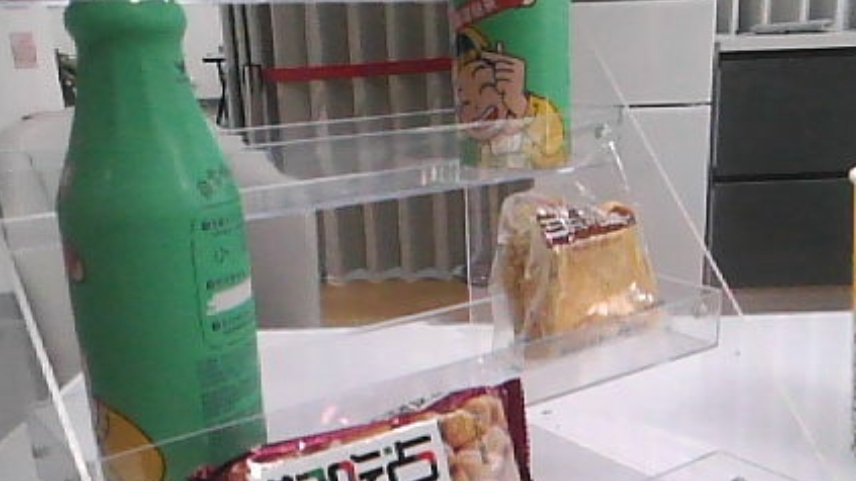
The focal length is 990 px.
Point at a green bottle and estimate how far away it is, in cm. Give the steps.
Position in the image: (150, 209)
Edges: (58, 222), (239, 196)
Span in the image = sqrt((239 - 58)^2 + (222 - 196)^2) = 183 px
Actual span: about 6.3 cm
Depth = focal length * actual span / span in the image = 990 * 6.3 / 183 = 34.1 cm
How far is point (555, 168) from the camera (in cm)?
54.8
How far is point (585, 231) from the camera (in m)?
0.49
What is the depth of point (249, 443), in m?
0.38
